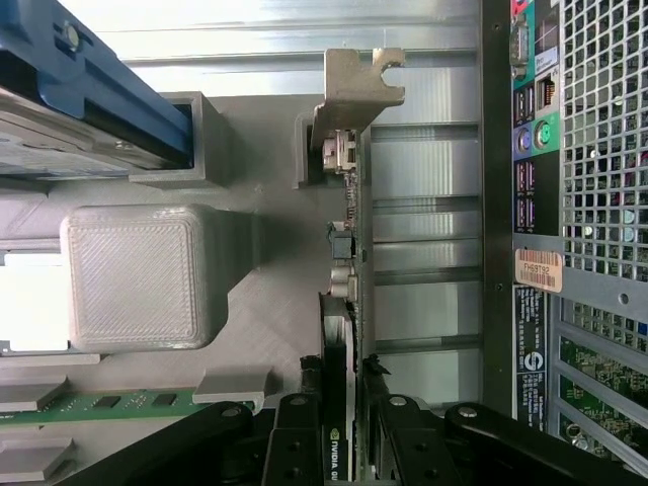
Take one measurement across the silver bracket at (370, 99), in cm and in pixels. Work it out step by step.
True size ≈ 2.1 cm
Endpoints: (325, 99), (403, 99)
Apparent size = 403 - 325 = 78 px
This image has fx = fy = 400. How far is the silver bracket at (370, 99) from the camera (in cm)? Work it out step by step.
Depth = focal length × true size / apparent size = 400 × 2.1 / 78 = 10.8 cm
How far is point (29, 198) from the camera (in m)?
0.205
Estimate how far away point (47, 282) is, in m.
0.196
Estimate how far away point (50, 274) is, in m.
0.196
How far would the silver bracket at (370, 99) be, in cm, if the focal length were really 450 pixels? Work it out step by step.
Depth = focal length × true size / apparent size = 450 × 2.1 / 78 = 12.1 cm
